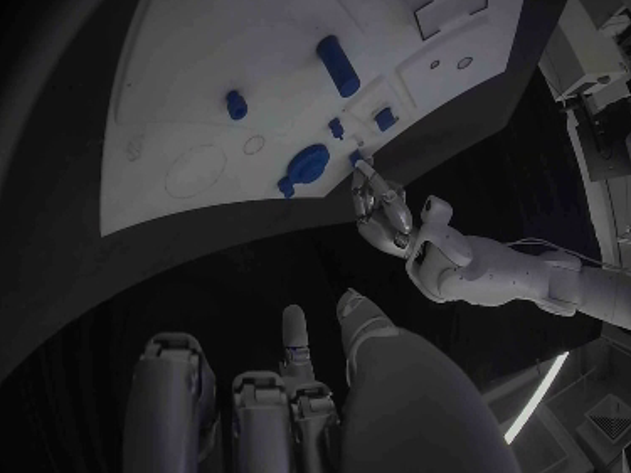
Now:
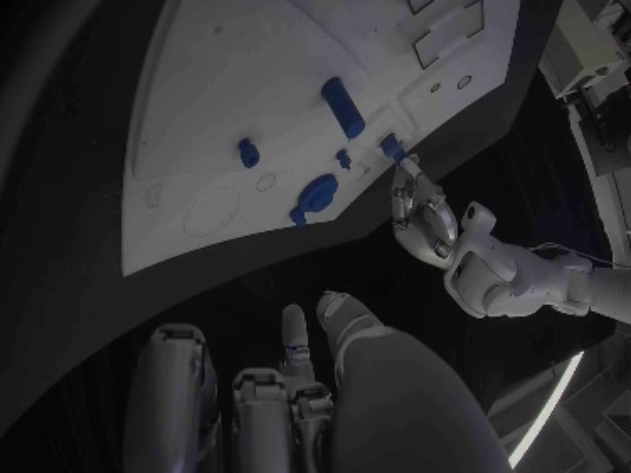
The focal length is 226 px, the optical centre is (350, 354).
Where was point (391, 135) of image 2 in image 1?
[387, 109]
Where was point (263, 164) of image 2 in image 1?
[251, 122]
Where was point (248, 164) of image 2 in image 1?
[235, 118]
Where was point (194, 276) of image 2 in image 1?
[175, 244]
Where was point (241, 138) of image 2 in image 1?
[230, 89]
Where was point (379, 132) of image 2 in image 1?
[374, 104]
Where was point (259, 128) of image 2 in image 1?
[250, 80]
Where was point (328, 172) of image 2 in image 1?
[320, 142]
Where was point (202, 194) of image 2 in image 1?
[186, 150]
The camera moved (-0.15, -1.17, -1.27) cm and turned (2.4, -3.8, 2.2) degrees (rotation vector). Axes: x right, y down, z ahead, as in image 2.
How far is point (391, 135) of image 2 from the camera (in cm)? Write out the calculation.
In image 1: (387, 109)
Lens distortion: too large to triangulate
Depth by eye: about 23.8 cm
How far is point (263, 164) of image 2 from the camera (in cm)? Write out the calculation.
In image 1: (251, 122)
Lens distortion: too large to triangulate
Depth by eye: about 16.2 cm
